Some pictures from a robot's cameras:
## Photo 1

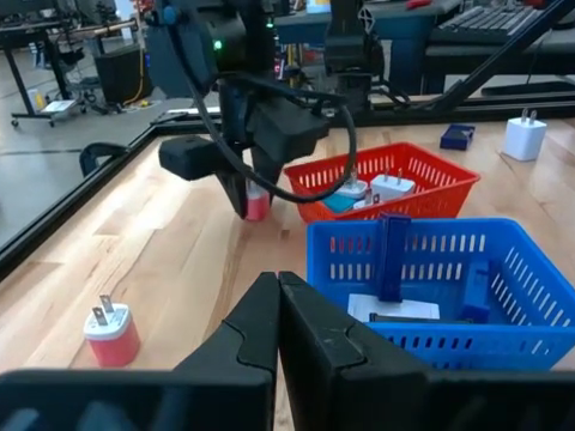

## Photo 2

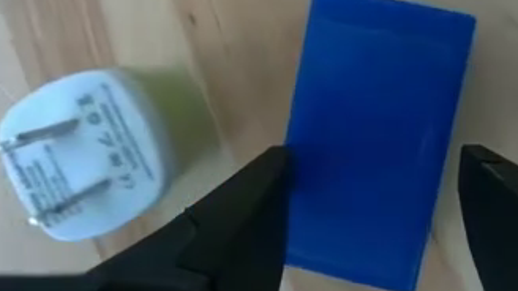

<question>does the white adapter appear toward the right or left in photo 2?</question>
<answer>left</answer>
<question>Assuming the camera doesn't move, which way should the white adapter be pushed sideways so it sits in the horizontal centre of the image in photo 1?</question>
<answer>left</answer>
